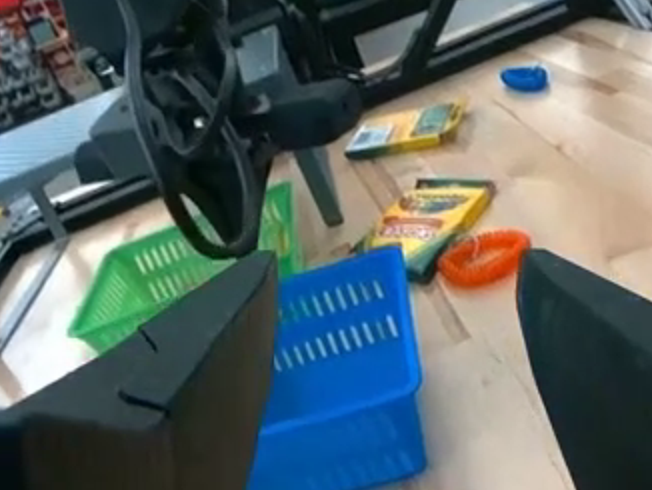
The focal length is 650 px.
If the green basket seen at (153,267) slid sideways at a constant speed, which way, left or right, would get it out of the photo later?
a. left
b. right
b. right

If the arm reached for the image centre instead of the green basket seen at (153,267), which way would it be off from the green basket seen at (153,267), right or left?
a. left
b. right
b. right

